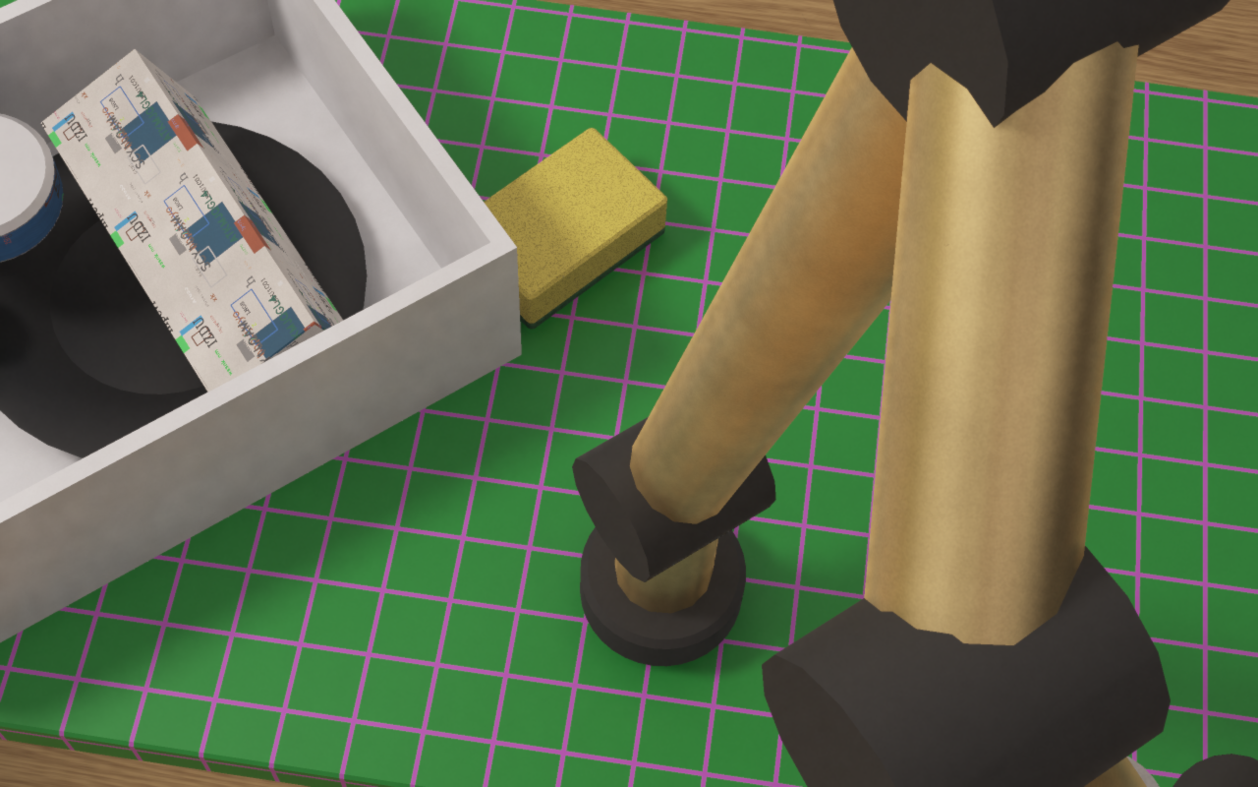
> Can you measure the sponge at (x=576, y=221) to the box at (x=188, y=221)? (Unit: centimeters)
I'd say 23.1 centimetres.
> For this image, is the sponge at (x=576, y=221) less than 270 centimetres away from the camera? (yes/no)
yes
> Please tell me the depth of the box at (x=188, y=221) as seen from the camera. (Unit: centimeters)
Roughly 103.9 centimetres.
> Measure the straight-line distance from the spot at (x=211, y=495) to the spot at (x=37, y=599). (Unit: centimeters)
roughly 10.8 centimetres
